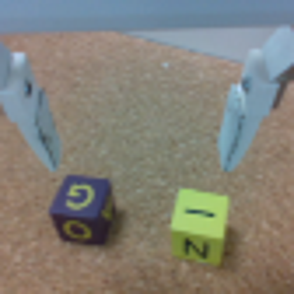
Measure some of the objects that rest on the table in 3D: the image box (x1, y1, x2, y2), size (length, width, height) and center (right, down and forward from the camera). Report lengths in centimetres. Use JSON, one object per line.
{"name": "yellow letter cube", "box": [172, 189, 228, 266], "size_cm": [3.7, 3.5, 3.6], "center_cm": [3.7, 5.7, 25.7]}
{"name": "purple letter cube", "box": [49, 175, 116, 245], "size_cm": [3.7, 3.6, 3.6], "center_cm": [-4.5, 4.8, 27.2]}

